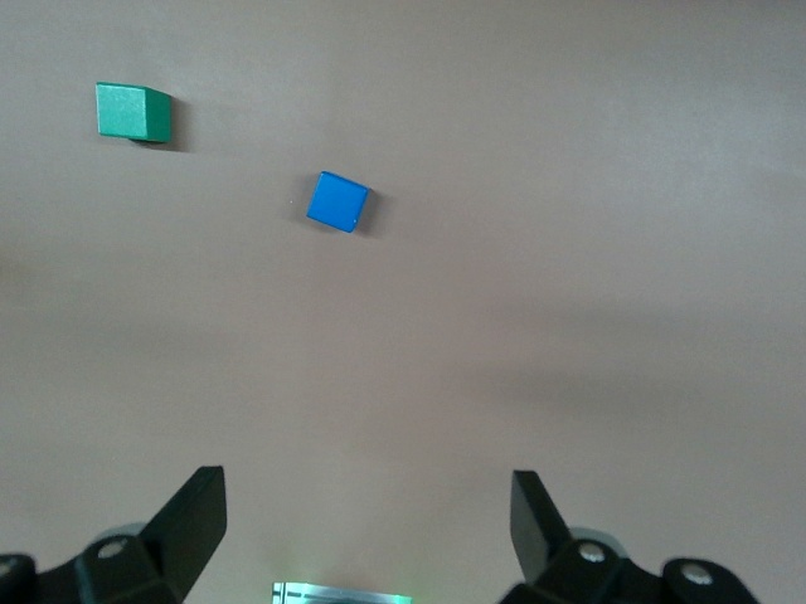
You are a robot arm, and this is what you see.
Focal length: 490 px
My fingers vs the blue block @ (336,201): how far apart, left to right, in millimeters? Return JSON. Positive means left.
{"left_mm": 58}
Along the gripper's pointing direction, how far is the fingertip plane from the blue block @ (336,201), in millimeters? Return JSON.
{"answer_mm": 358}
